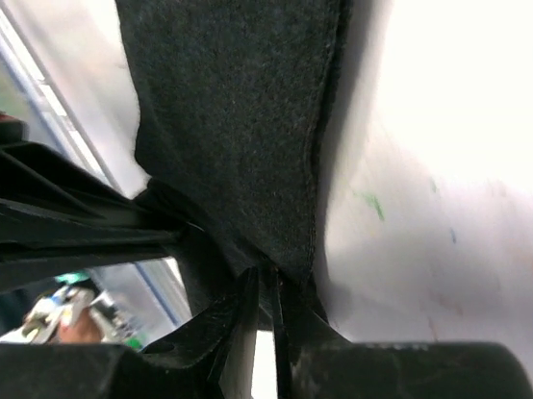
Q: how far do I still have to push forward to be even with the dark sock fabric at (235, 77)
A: Roughly 1.4 cm ahead of the tips.
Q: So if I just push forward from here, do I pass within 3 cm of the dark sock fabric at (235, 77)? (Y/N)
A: N
